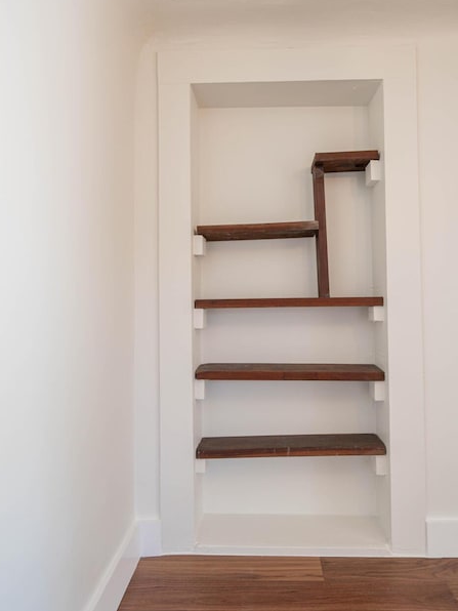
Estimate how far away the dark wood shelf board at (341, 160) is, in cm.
184.2
